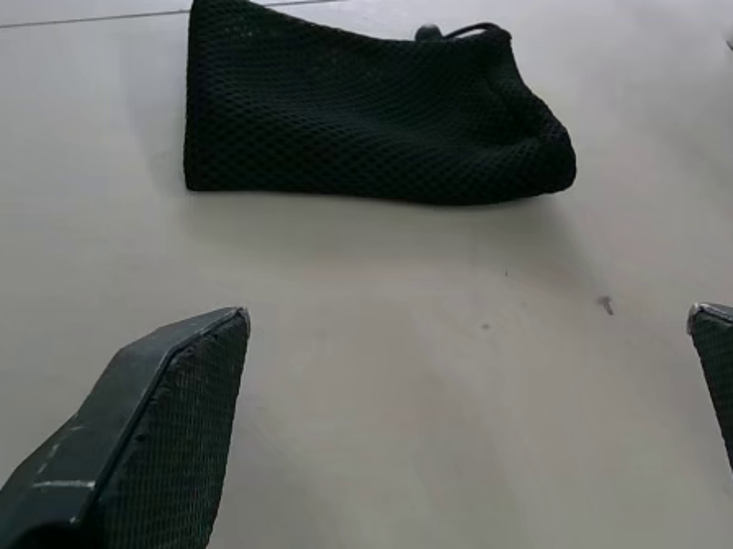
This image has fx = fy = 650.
What's the 3D distance the spot at (x=596, y=314) to the spot at (x=508, y=469)?
About 7.4 centimetres.

Depth comparison between the spot at (x=686, y=103) and the spot at (x=72, y=93): which is farther?
The spot at (x=686, y=103).

Range to the spot at (x=596, y=314)?
About 21.8 centimetres.

Measured from the camera, is the spot at (x=624, y=67) farther than the spot at (x=508, y=469)? True or false?
True.

what is distance of the spot at (x=184, y=33) to the camera
About 26.3 centimetres.

How far does the spot at (x=267, y=93) lie from the point of view of this shot?
About 22.3 centimetres.

Let me check the distance from the spot at (x=624, y=67) to the spot at (x=184, y=33).
About 23.1 centimetres.

